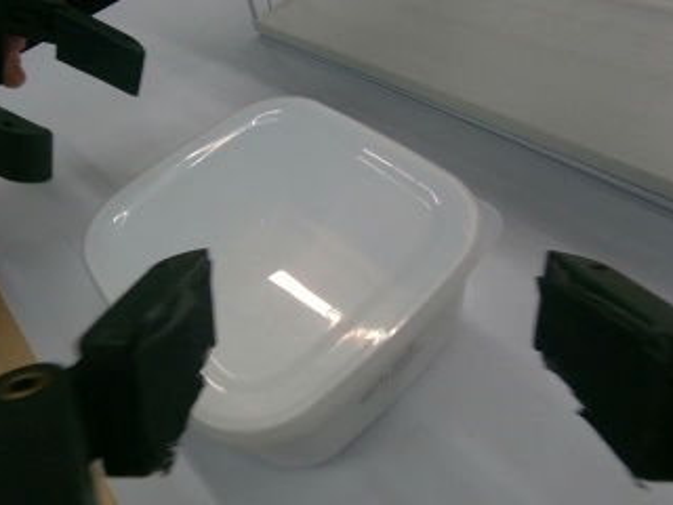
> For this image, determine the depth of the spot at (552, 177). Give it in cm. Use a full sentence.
The spot at (552, 177) lies at roughly 23.2 centimeters from the camera.
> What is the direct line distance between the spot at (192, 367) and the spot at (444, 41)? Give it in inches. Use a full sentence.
A straight line from the spot at (192, 367) to the spot at (444, 41) would be 11.1 inches long.
